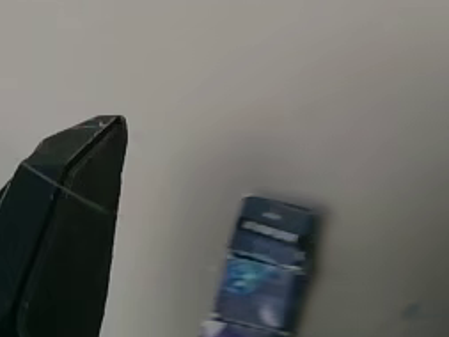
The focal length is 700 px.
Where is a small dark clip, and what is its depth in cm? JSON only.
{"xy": [254, 293], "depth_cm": 14.0}
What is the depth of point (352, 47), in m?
0.18
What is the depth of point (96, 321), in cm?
10.1
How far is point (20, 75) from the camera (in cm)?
18.4
